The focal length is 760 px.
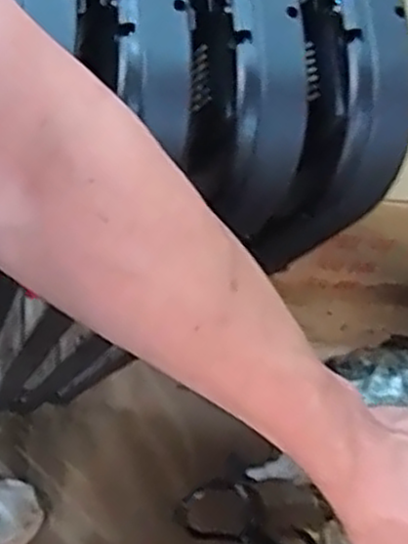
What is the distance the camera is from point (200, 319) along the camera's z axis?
0.384 metres

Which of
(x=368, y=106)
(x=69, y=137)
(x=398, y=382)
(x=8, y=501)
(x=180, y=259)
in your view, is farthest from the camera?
(x=8, y=501)

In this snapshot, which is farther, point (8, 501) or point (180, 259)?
point (8, 501)

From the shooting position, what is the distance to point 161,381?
1341 millimetres

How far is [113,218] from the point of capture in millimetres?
350

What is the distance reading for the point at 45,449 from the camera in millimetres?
1352

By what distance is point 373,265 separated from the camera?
62.8cm

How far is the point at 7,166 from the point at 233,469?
1047 millimetres

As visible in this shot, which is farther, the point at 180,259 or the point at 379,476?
the point at 379,476

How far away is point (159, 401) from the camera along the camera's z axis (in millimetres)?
1344

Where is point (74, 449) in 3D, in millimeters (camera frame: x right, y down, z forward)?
(-220, 296, 1351)

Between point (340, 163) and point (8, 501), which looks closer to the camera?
point (340, 163)

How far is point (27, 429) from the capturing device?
135.5cm

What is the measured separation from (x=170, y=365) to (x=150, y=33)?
0.185 meters

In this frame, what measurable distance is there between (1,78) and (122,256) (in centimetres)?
9.7

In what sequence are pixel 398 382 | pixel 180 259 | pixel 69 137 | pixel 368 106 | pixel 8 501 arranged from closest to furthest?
pixel 69 137 < pixel 180 259 < pixel 368 106 < pixel 398 382 < pixel 8 501

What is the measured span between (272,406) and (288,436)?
0.026 metres

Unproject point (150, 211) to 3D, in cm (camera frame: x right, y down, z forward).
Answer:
(-2.5, -2.9, 36.3)

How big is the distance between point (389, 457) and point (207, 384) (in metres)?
0.118

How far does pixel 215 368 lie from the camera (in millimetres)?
402

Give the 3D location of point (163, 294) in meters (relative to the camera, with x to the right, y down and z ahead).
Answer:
(-0.019, 0.010, 0.366)

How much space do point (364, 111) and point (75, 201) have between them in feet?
0.638

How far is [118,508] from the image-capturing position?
1.328 m
